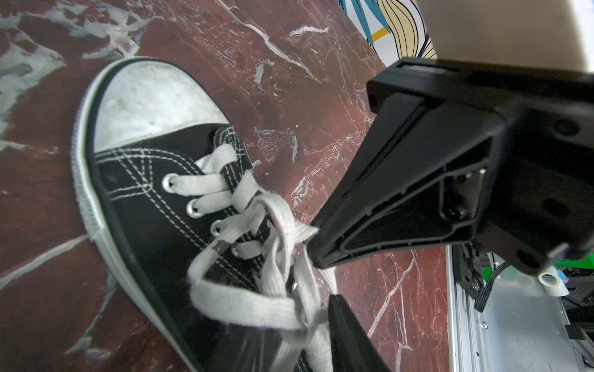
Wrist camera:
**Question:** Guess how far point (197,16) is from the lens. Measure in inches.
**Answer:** 8.1 inches

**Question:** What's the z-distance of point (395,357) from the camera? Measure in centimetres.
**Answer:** 19.7 centimetres

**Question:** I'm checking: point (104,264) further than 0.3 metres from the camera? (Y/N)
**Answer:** N

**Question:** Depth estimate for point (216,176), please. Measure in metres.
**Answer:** 0.114 metres

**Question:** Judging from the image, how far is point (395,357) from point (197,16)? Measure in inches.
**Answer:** 14.4 inches

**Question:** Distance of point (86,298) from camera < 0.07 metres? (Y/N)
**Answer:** N

